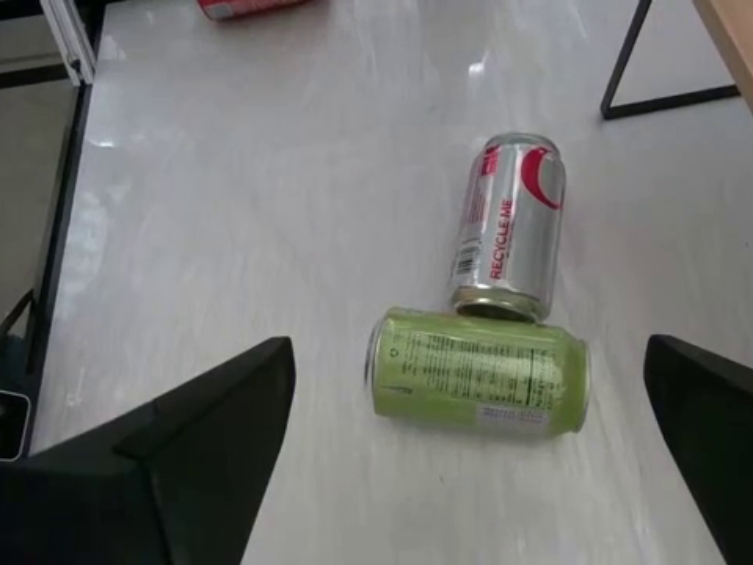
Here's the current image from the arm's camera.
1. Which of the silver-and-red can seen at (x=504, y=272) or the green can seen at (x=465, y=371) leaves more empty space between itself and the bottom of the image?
The silver-and-red can.
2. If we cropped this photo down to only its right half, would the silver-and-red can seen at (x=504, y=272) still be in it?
Yes.
